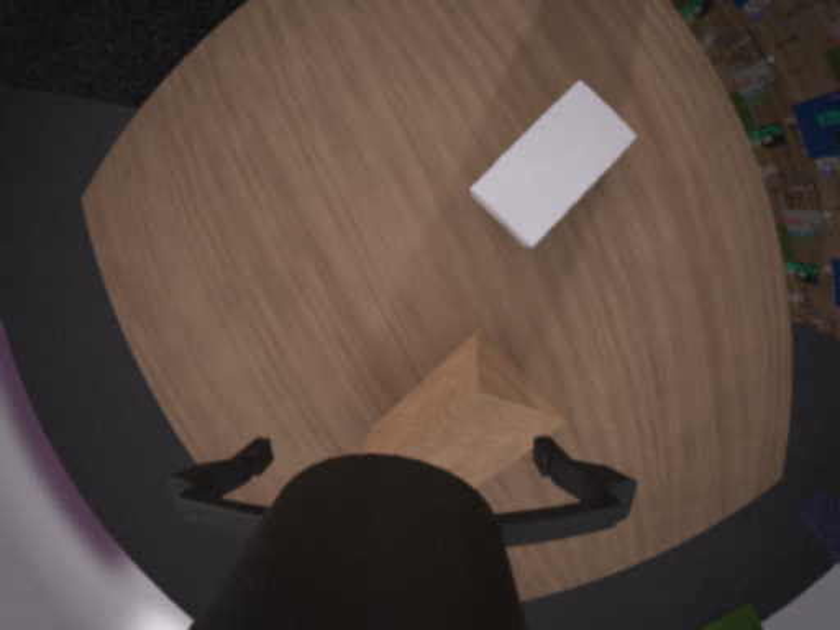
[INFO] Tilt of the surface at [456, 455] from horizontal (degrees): 42
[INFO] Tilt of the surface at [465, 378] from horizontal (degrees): 90
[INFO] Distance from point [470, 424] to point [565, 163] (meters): 0.148
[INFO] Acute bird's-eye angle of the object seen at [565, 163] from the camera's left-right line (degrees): 47
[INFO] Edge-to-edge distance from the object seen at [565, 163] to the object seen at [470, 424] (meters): 0.066
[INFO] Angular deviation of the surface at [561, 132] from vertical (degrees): 90
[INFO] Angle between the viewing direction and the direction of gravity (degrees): 17
